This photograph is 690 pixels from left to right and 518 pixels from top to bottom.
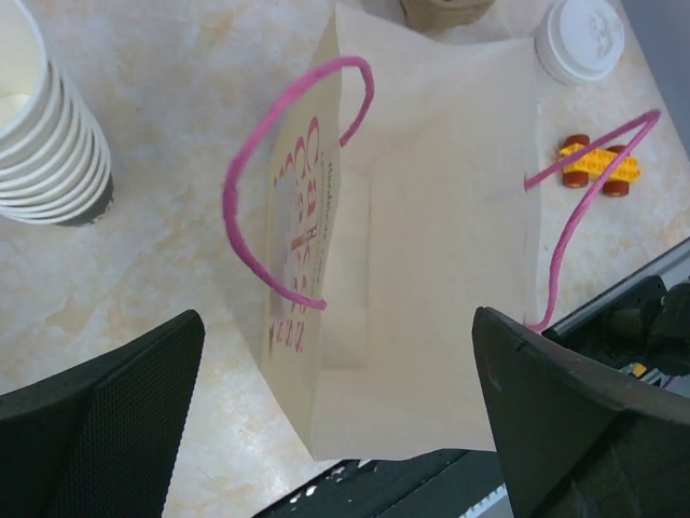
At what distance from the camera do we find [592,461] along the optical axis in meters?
0.080

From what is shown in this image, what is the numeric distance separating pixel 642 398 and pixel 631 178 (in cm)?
60.5

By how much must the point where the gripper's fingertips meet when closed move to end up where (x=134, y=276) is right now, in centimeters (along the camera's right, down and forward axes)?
(-19.3, -0.3, 27.8)

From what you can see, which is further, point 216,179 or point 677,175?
point 677,175

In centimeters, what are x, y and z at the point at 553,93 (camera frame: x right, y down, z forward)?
(26.4, -20.9, 59.0)

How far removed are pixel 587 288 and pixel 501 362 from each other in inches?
20.81

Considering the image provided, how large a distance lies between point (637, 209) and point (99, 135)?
63.5cm

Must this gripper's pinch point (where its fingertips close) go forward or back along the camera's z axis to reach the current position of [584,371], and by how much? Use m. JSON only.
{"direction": "back", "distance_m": 0.056}

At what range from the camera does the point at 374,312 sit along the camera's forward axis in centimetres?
46.9

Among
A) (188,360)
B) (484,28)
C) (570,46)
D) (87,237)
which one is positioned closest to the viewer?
(188,360)

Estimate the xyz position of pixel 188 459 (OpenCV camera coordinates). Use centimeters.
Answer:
(-14.5, 18.5, 42.7)

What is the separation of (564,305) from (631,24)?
419 millimetres

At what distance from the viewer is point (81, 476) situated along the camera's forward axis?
0.079 metres

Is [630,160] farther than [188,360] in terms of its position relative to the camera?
Yes

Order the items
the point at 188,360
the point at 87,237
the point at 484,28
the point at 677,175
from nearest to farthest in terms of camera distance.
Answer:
the point at 188,360 < the point at 87,237 < the point at 484,28 < the point at 677,175

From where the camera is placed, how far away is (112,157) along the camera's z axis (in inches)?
16.94

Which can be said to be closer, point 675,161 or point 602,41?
point 602,41

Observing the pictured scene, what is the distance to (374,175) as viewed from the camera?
0.479m

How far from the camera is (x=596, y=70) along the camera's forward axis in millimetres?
464

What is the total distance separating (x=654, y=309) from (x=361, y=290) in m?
0.329

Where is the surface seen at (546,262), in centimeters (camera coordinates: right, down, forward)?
(24.4, 0.5, 56.7)

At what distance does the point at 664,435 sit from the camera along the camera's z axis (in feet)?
0.203

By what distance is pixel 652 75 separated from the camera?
2.217 ft

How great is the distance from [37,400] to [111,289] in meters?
0.379

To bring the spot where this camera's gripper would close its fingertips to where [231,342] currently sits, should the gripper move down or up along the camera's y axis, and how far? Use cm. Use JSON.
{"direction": "down", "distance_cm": 6.1}

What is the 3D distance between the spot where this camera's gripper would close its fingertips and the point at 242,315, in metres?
0.322

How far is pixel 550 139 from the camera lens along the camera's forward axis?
587 mm
